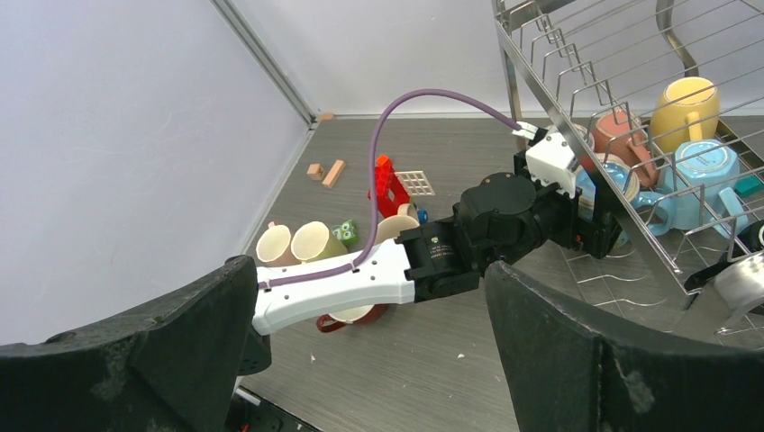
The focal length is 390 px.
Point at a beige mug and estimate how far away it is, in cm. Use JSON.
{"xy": [316, 245], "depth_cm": 73.7}
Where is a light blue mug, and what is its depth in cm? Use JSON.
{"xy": [712, 168], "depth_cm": 45.8}
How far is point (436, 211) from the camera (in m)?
0.791
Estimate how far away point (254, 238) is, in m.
0.980
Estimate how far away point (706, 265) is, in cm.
53.5
